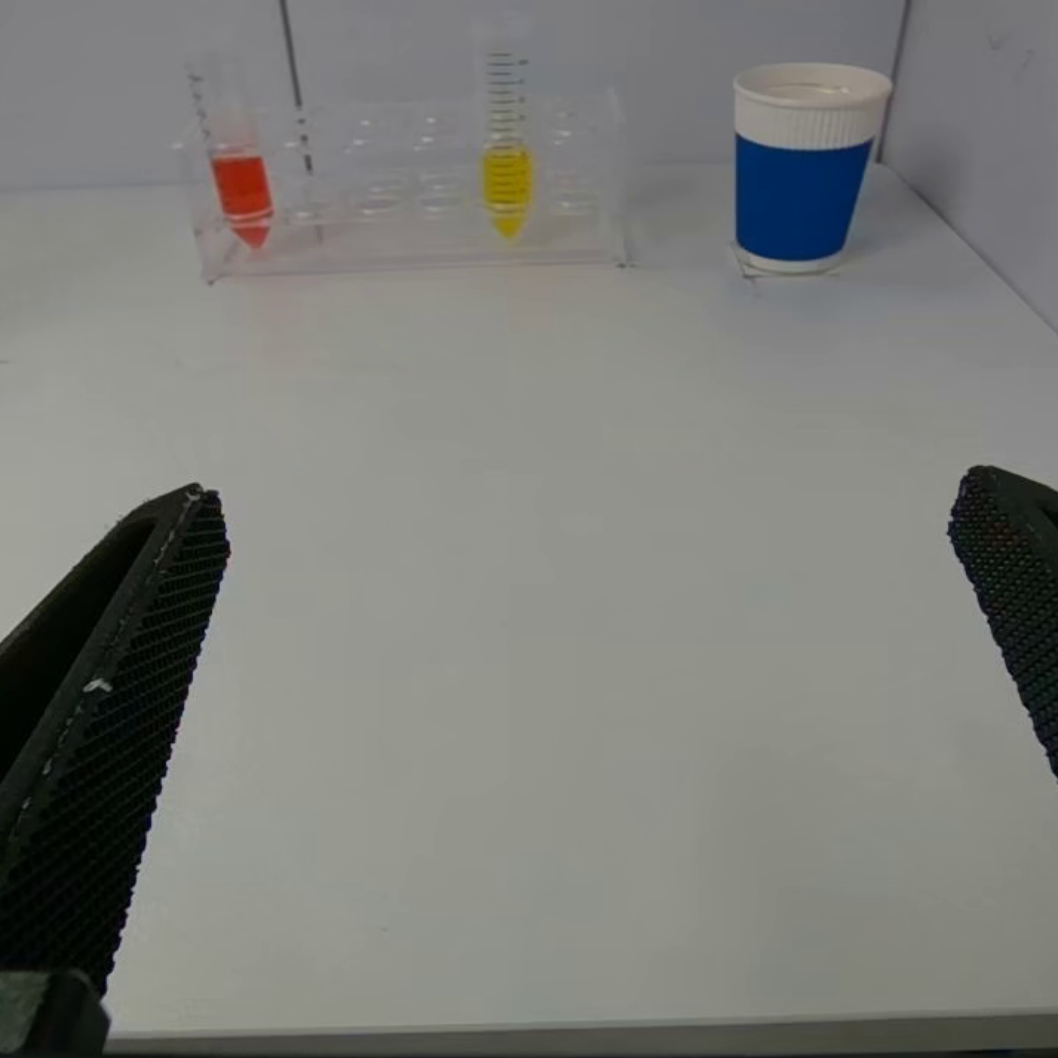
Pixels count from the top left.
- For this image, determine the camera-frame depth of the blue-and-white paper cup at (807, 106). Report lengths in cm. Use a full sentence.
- Seen from the camera, the blue-and-white paper cup at (807, 106) lies at a depth of 45.4 centimetres.
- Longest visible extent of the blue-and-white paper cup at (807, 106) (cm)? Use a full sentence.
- The longest measurement of the blue-and-white paper cup at (807, 106) is around 10.7 centimetres.
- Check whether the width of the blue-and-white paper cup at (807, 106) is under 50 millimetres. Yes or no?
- No.
